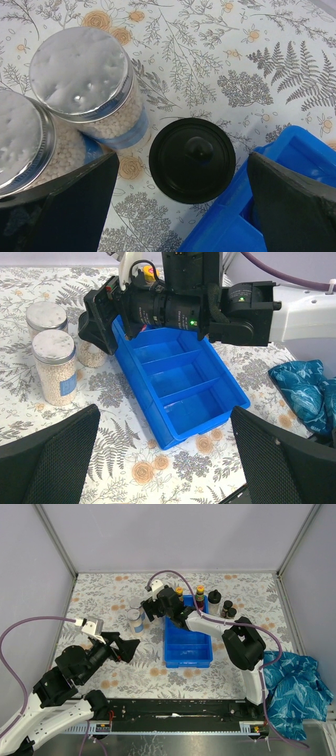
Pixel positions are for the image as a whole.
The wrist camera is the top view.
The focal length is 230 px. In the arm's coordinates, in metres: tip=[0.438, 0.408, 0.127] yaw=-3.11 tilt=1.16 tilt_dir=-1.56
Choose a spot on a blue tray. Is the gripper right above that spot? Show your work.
Blue tray: at (314, 164)
Going straight down, the gripper lands at: (181, 156)
Offset right in the image ≈ 0.123 m
Offset up in the image ≈ 0.003 m
Image right, in the arm's axes = (cos(yaw), sin(yaw)) = (cos(-3.11), sin(-3.11)) = (-1.000, -0.032)
Image up, in the arm's axes = (-sin(yaw), cos(yaw)) = (0.032, -1.000)
Move = offset right × image right + offset up × image up = 0.123 × (-1.000, -0.032) + 0.003 × (0.032, -1.000) = (-0.123, -0.007) m
Target = tip + move = (0.438, 0.408) + (-0.123, -0.007) = (0.315, 0.401) m
Distance to move = √((-0.123)² + (-0.007)²) = 0.123 m
Lined up (within 0.02 m)? 0.123 ≥ 0.02, so no
